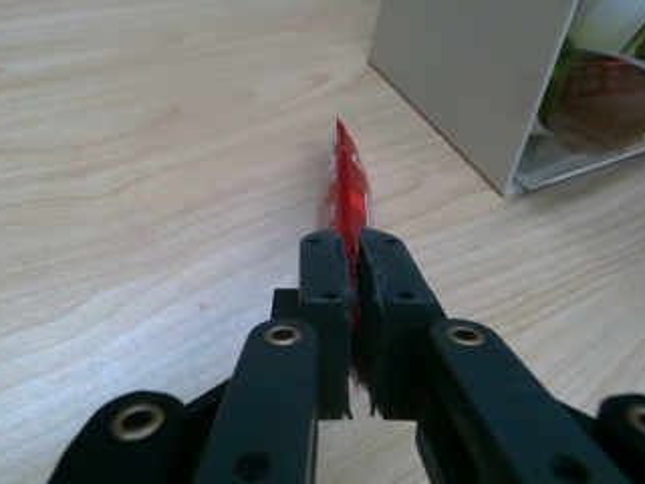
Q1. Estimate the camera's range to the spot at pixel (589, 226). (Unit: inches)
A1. around 9 in

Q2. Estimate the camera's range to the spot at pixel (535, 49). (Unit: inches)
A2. around 7 in

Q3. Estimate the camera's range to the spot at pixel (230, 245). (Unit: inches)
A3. around 7 in

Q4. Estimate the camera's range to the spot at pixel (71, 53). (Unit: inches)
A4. around 9 in

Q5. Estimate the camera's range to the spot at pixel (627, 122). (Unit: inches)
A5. around 7 in

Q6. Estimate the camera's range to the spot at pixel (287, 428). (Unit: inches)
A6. around 2 in

